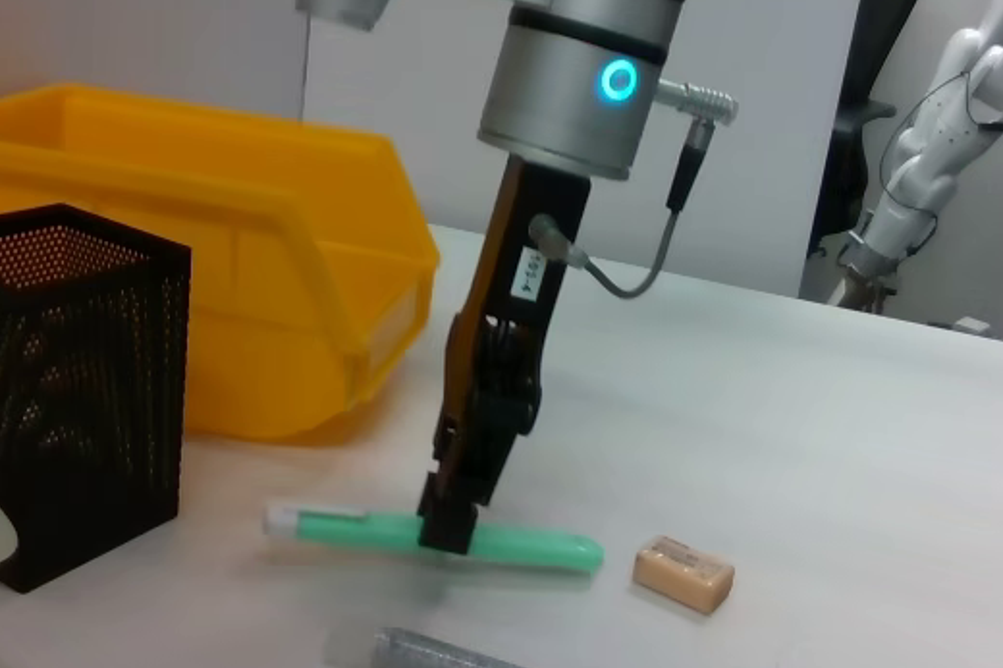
The depth of the tan eraser is 17 in.
